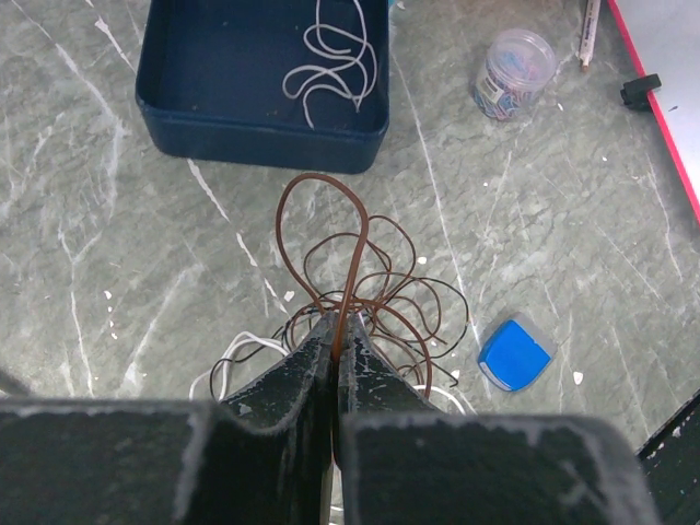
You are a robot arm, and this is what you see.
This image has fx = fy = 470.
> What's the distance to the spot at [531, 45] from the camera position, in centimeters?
41.2 centimeters
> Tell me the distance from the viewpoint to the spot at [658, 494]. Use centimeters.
36.1 centimeters
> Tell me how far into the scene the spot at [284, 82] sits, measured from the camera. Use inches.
16.3 inches
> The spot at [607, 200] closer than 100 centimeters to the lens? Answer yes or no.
yes
